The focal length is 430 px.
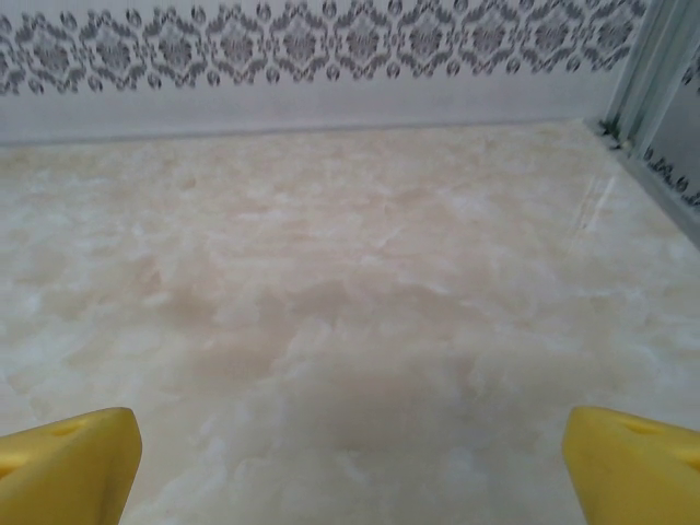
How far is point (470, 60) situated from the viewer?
0.421 metres

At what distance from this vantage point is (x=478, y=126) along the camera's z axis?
0.421 metres

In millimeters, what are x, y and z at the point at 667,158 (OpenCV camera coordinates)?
(308, -106, 413)

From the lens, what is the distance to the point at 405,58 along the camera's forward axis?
16.48 inches

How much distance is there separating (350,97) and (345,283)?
251 millimetres

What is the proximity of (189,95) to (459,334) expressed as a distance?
36.5cm

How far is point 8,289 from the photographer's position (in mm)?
281

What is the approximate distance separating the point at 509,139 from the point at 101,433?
0.405 metres

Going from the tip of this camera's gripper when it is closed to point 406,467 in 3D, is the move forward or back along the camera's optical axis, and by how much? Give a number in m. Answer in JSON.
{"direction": "forward", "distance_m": 0.098}

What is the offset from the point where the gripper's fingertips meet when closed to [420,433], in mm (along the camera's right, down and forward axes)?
(33, 43, 109)

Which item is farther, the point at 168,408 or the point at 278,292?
the point at 278,292

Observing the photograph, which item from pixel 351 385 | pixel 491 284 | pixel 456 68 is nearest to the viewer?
pixel 351 385

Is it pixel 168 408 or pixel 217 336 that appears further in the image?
pixel 217 336

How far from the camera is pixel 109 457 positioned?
8.4 centimetres

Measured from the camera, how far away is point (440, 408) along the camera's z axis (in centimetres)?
21.1

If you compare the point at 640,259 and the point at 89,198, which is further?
the point at 89,198

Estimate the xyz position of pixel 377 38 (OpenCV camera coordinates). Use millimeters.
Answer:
(26, -217, 407)

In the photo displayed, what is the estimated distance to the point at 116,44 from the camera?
402 millimetres

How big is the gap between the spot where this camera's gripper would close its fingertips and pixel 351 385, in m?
0.132

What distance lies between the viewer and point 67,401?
22.0cm

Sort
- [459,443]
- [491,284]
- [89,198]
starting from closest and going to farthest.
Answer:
[459,443]
[491,284]
[89,198]

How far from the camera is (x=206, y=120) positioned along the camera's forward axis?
44.8 centimetres

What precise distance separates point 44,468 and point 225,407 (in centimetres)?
15.3

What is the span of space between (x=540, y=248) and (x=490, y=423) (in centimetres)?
13.9

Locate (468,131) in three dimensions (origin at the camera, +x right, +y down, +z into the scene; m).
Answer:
(0.114, -0.131, 0.414)

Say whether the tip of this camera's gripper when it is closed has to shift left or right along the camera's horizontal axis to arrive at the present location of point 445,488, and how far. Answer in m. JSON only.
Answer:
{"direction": "right", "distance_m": 0.041}

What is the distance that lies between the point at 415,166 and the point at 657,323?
21.2 cm
